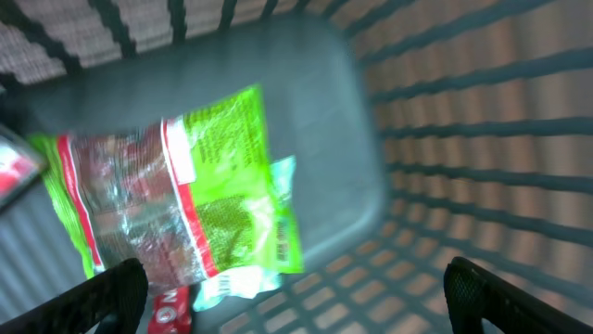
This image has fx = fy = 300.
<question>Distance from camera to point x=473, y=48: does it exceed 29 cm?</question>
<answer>no</answer>
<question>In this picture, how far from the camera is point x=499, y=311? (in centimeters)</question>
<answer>7.0</answer>
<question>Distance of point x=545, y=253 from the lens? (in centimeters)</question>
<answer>18.5</answer>
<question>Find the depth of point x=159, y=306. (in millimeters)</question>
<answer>249</answer>
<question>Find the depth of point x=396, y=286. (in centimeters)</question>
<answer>24.5</answer>
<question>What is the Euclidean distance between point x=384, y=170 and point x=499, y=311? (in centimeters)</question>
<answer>24.8</answer>
